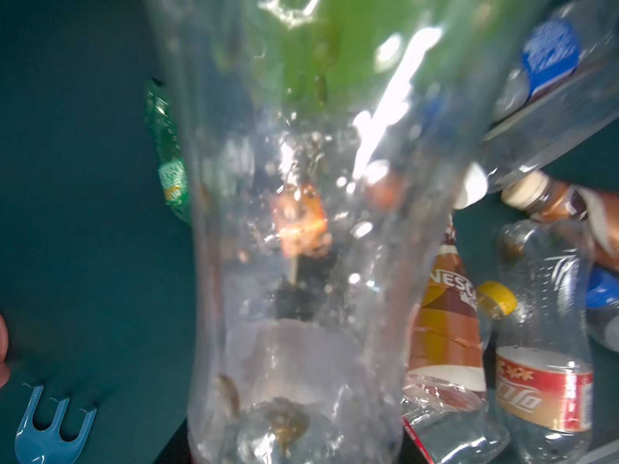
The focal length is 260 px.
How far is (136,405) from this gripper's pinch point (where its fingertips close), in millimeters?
264

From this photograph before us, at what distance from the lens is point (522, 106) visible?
246mm

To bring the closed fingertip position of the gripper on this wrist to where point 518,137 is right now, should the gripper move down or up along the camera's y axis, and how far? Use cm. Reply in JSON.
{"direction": "up", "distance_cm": 13.0}

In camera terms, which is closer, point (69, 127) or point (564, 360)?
point (564, 360)

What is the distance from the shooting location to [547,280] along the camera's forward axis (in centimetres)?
24.2

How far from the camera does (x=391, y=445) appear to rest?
0.214 ft

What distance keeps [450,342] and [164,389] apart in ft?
0.90

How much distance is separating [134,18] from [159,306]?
28.3 centimetres

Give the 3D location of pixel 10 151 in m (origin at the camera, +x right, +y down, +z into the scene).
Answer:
(-0.319, -0.081, 0.251)

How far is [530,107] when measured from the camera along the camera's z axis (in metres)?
0.25

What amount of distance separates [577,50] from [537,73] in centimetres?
3.2

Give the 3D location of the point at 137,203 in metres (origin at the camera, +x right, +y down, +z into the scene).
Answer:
(-0.183, -0.028, 0.261)

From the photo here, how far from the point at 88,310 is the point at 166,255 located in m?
0.10

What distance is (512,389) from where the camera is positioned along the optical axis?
24.9 centimetres

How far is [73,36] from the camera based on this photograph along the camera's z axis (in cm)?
26.4

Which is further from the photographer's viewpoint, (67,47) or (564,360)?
(67,47)

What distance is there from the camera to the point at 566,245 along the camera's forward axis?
0.24m

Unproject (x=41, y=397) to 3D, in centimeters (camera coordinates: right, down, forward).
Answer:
(-29.2, 16.7, 23.7)

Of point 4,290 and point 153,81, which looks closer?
point 153,81

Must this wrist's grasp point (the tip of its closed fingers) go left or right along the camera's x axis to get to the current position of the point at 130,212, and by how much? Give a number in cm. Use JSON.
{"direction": "left", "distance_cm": 18.0}

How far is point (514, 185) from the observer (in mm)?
270

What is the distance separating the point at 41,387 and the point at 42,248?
14.0 cm

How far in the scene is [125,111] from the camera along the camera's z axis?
265 mm

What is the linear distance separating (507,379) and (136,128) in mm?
434

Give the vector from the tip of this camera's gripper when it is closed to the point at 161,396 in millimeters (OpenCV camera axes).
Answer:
(-148, 106, 163)
